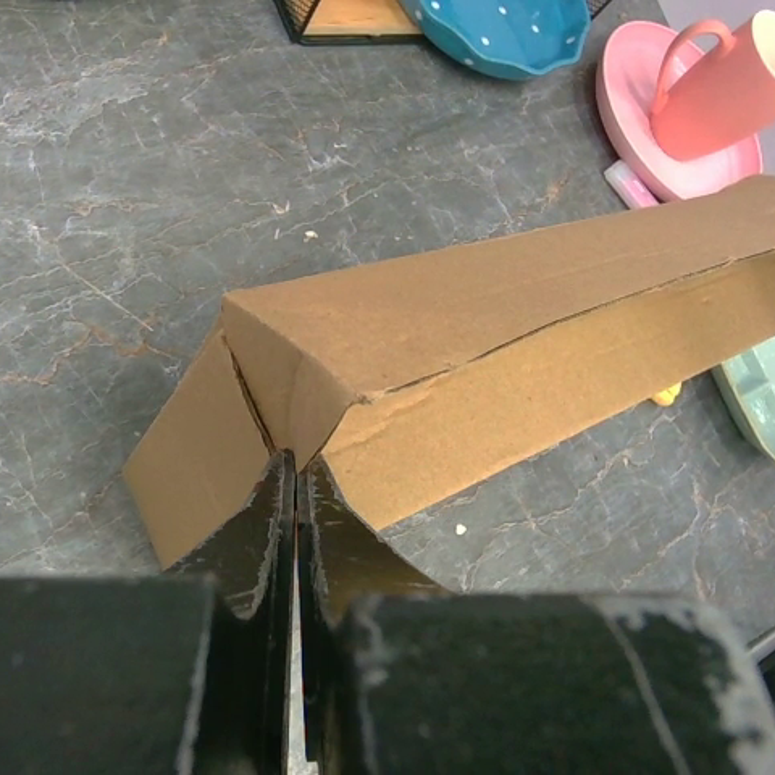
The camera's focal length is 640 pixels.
Q: Say whether the box @ <427, 372> is left of the gripper.
A: no
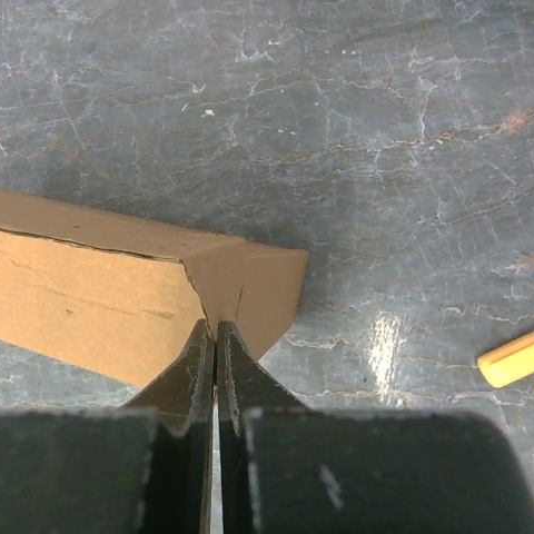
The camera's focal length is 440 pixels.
Q: Say whether the box @ <102, 292> is left of the gripper.
A: yes
